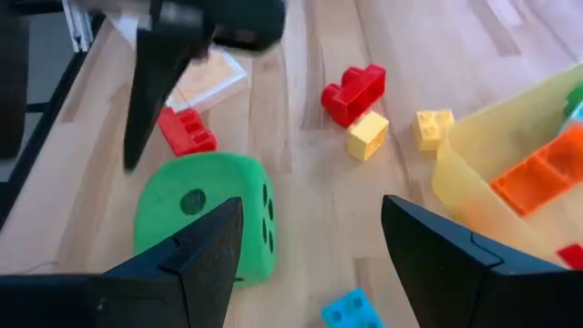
Question: wrist camera vertical offset from the tool axis to the blue block at [351, 313]
Give it in cm.
Answer: down: 10.6 centimetres

Question: How far forward along the approach axis does the yellow block at [367, 131] sit relative to the gripper's fingertips, in cm?
Answer: around 15.4 centimetres

Question: how far are the fingertips from the green die at [205, 178], in cm?
Answer: around 10.6 centimetres

Question: Left or right of the claw is the yellow block at [367, 131]?
Answer: right

Question: What advance is still needed to bring the fingertips level with the blue block at [351, 313], in cm?
Answer: around 5.2 centimetres

Question: Exercise: find the lateral displacement from the fingertips to the orange block at [547, 173]. Give it in cm.
Answer: right: 17.0 centimetres

Question: On which side, left or right, of the fingers is the blue block at [351, 313]?
Answer: right

